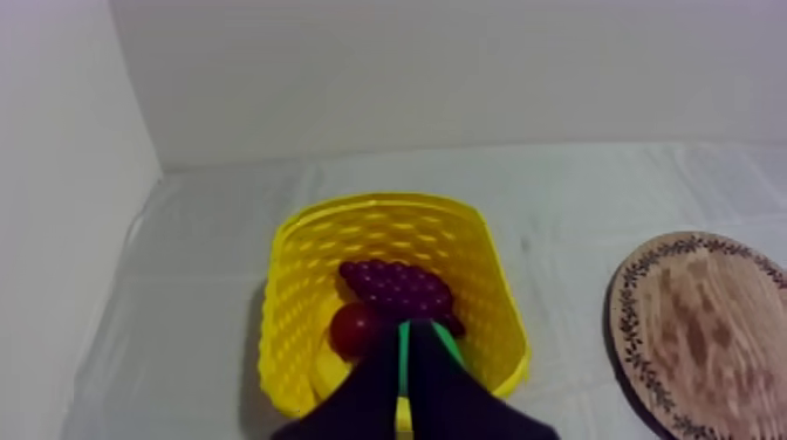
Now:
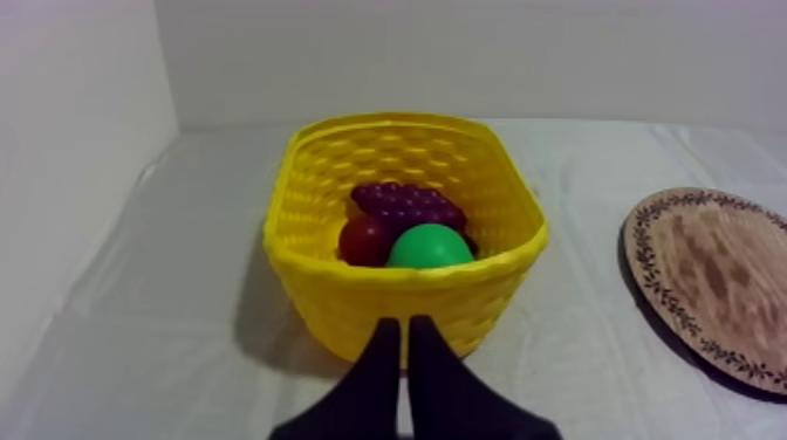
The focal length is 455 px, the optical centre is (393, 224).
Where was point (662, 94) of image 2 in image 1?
[656, 111]
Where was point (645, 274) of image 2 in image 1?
[627, 346]
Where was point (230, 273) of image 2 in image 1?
[230, 354]
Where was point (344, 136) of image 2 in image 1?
[329, 219]
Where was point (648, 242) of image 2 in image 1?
[633, 307]
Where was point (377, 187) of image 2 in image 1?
[365, 266]
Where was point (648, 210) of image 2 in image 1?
[636, 265]
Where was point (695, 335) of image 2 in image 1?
[668, 411]
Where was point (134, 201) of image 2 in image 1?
[126, 262]
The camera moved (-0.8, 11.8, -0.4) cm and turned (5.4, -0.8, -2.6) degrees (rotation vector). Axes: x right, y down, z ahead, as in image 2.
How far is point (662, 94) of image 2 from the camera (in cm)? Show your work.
In image 1: (656, 111)
Lens distortion: too large to triangulate
Depth ≈ 64.9 cm
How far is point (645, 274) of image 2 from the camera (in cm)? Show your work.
In image 1: (627, 346)
Lens distortion: too large to triangulate
Depth ≈ 37.3 cm
